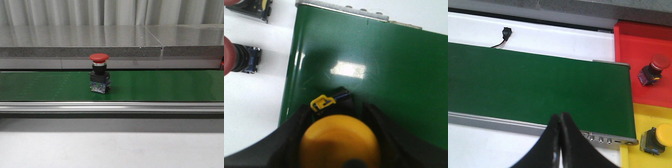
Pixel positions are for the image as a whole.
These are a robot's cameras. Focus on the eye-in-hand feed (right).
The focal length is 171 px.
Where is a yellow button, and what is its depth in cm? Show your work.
Pixel: (658, 138)
Endpoints: (664, 123), (664, 145)
Size in pixels = 145 - 123 = 22 px
Physical size ~ 3.5 cm
Distance from the camera = focal length * physical size / size in pixels = 171 * 3.5 / 22 = 27.2 cm
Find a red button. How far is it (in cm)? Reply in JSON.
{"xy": [654, 69], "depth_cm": 35.7}
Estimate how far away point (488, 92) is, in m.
0.307
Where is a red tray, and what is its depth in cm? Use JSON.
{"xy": [637, 41], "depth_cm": 48.0}
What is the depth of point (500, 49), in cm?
36.0
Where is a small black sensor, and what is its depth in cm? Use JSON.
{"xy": [505, 32], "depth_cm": 46.8}
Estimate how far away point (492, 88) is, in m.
0.311
